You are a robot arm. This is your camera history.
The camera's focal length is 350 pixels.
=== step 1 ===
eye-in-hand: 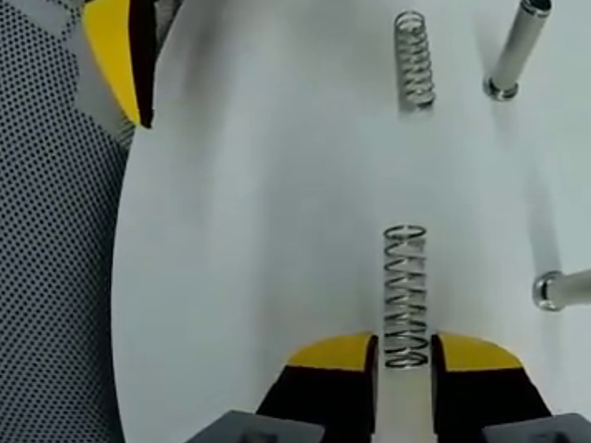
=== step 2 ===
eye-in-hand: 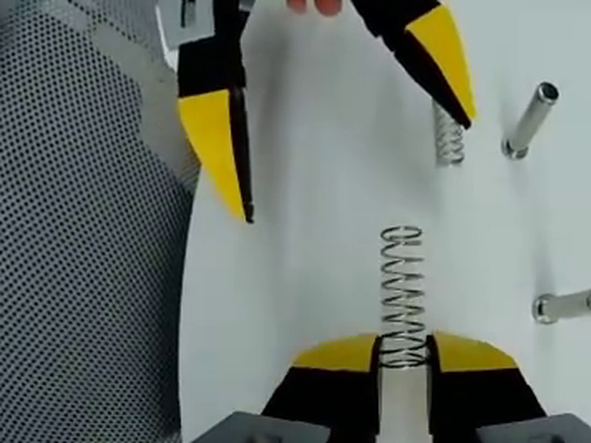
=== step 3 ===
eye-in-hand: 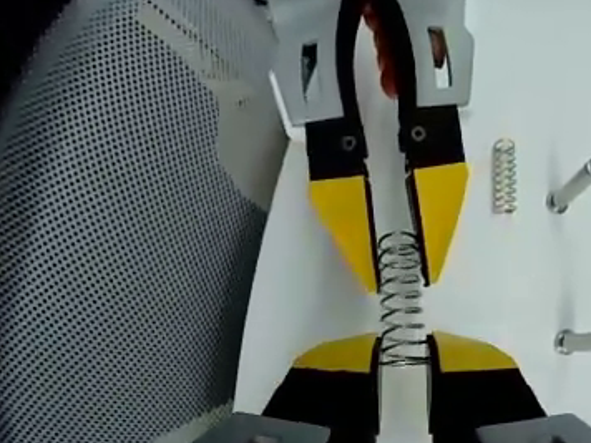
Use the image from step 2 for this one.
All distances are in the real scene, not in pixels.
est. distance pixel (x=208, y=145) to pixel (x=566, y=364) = 19.8 centimetres
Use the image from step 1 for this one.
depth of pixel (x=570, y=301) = 8.8 centimetres
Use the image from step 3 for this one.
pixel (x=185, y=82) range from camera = 21.3 centimetres
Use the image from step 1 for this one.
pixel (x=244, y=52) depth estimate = 17.9 centimetres
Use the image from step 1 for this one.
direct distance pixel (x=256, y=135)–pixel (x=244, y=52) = 5.6 centimetres
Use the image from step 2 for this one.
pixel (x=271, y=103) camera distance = 23.0 centimetres
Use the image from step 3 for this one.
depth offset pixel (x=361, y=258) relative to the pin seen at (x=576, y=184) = -2.4 centimetres
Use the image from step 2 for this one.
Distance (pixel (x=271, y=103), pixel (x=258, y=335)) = 14.7 centimetres
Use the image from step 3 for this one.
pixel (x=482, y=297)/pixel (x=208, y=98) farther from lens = pixel (x=208, y=98)
